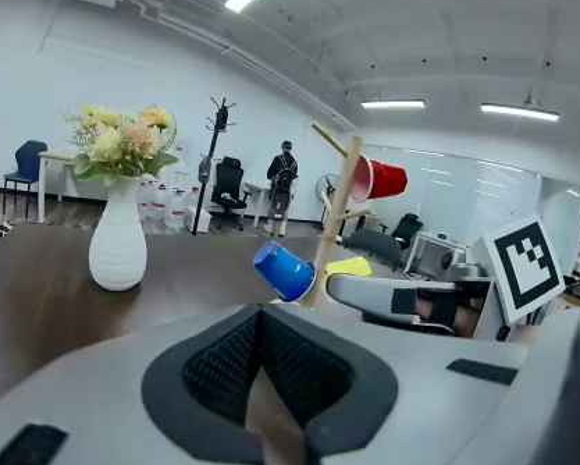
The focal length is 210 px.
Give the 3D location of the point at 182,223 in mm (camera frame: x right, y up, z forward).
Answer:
(-1443, 96, 2615)

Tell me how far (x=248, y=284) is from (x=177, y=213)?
2.465m

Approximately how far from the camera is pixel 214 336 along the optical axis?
0.256 feet

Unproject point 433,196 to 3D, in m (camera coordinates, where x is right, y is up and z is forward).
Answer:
(2.832, 0.612, 3.796)

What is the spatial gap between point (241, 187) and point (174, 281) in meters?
3.515

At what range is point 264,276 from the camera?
0.985 feet

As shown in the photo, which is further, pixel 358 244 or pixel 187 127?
pixel 187 127

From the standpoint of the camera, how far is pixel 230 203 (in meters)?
3.107

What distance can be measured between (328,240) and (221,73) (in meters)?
3.700

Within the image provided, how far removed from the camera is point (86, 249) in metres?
0.337

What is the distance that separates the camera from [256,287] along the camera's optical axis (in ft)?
1.530

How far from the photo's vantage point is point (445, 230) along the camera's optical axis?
3624mm

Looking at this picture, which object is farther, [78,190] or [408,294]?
[78,190]

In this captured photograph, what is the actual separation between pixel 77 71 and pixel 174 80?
1.396 meters

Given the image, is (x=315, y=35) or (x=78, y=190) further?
(x=315, y=35)

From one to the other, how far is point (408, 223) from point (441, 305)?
4406 millimetres

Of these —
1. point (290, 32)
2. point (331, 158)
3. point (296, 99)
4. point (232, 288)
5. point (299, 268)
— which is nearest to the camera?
point (299, 268)

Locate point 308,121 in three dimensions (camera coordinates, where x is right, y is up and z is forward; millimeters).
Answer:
(463, 2457, 4328)

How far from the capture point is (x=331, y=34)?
2618 millimetres

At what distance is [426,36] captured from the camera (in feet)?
7.005

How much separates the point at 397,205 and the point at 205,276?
4.562 m

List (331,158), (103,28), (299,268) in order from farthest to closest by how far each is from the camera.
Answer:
(331,158) → (103,28) → (299,268)

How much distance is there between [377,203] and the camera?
4.514m
